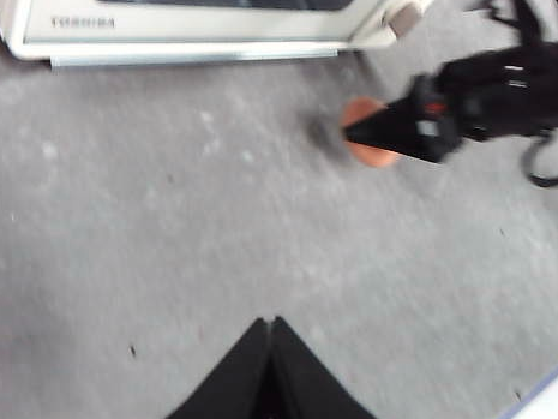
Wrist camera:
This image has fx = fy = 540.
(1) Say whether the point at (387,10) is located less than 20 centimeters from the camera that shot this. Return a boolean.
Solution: false
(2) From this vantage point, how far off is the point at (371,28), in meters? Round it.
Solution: 0.50 meters
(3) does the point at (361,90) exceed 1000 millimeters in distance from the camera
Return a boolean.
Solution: false
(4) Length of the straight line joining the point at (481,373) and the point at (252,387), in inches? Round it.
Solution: 16 inches
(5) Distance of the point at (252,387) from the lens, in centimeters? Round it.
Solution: 9 centimeters
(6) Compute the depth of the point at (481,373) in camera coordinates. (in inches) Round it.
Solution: 18 inches
